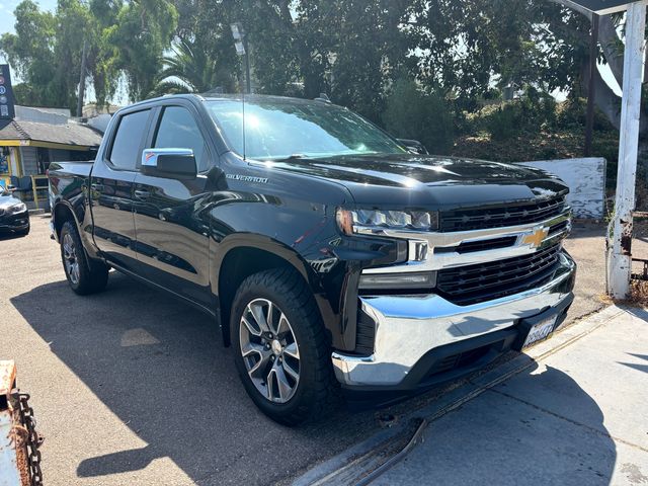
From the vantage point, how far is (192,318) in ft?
16.4

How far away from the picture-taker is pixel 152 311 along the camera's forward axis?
5262 mm

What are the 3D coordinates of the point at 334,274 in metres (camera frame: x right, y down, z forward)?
(0.05, 0.15, 2.52)

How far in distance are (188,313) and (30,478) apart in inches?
122

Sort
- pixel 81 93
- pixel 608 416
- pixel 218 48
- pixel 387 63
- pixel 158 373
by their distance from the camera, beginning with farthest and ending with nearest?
1. pixel 81 93
2. pixel 218 48
3. pixel 387 63
4. pixel 158 373
5. pixel 608 416

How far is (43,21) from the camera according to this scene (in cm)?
4500

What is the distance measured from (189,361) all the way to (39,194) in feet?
65.3

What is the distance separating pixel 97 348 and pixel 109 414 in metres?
1.18

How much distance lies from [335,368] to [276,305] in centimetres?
49

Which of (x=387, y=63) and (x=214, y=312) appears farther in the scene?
(x=387, y=63)

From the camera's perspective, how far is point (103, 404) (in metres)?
3.37

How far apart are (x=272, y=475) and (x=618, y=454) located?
1760 mm

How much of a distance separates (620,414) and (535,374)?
0.63 meters

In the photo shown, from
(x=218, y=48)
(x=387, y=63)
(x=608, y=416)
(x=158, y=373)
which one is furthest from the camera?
(x=218, y=48)

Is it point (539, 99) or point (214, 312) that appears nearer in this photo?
point (214, 312)

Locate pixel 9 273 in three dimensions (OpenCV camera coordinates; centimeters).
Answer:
(-433, 43, 739)

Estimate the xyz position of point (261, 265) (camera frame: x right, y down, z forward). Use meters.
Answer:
(-0.38, 0.14, 3.25)

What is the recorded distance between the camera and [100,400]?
3.42m

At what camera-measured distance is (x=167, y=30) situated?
3206cm

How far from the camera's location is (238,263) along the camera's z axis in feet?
10.8

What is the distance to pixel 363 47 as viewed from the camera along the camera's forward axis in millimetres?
17078

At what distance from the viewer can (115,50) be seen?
111ft

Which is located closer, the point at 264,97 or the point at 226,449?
the point at 226,449
